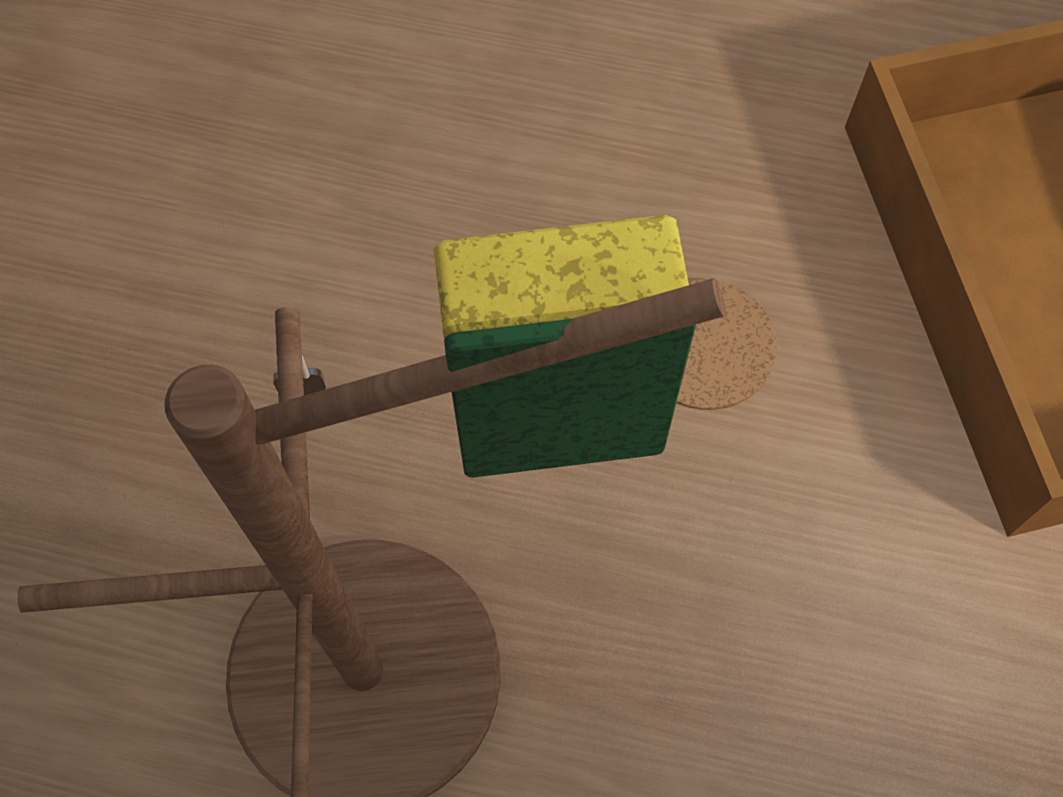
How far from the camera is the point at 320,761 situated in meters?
0.748

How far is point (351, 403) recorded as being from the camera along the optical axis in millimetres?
399

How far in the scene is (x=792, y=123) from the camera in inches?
36.37

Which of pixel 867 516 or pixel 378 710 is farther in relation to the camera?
pixel 867 516

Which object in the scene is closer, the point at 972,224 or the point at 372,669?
the point at 372,669

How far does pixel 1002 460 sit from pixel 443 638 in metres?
0.344

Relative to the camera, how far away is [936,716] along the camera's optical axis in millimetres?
772

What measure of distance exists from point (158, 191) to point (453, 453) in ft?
0.901

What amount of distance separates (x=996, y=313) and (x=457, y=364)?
1.906 feet

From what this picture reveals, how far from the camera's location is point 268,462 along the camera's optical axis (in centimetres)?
43.2

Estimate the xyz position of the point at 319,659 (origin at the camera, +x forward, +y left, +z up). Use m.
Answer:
(0.769, 0.121, -0.149)

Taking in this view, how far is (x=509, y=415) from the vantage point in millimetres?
424

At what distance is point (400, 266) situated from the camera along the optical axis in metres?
0.881

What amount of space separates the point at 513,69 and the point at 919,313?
0.323 m

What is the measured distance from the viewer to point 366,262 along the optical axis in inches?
34.74

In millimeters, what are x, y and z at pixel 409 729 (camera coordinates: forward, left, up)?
(755, 68, -185)

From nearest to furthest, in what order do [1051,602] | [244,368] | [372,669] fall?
[372,669], [1051,602], [244,368]
